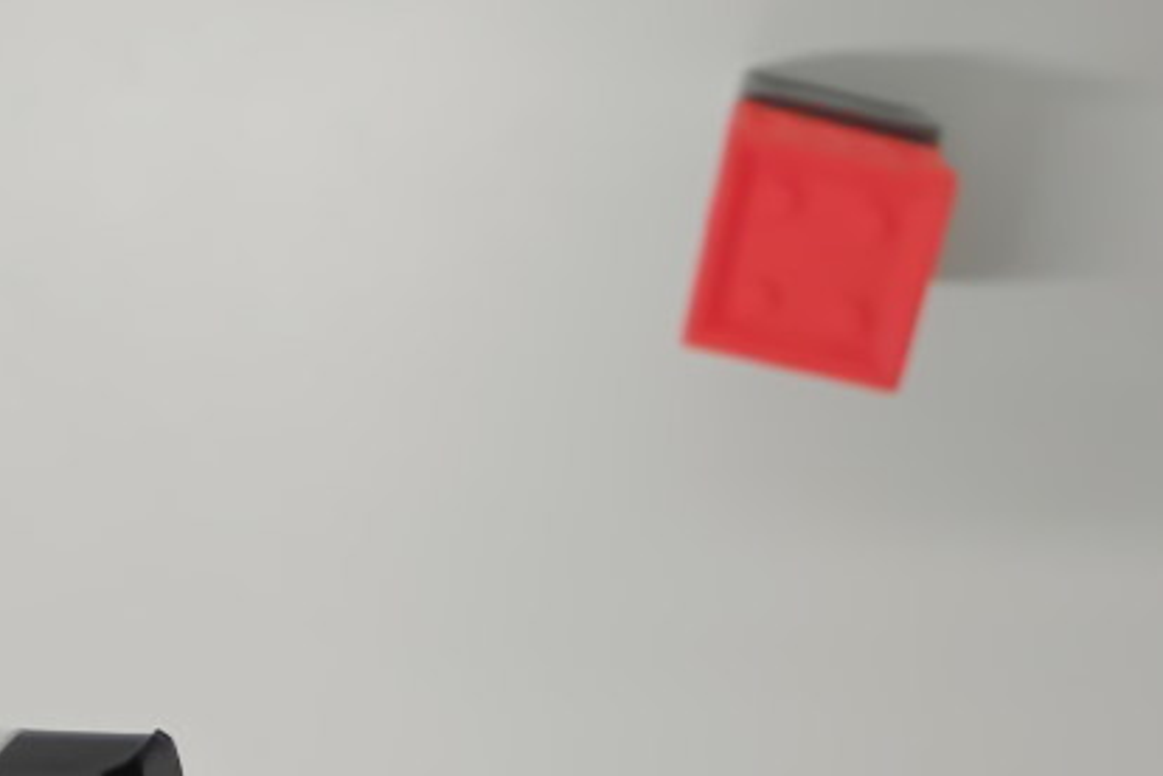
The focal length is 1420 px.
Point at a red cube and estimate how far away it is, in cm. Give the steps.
Pixel: (821, 251)
Endpoints: (712, 204), (940, 261)
Span in pixels = sqrt((940 - 712)^2 + (261 - 204)^2) = 235 px
Real span ≈ 5.5 cm
Distance from the camera = focal length * real span / span in pixels = 1420 * 5.5 / 235 = 33.2 cm
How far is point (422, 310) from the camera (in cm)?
44.0
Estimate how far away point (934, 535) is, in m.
0.464
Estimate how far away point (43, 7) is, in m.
0.413
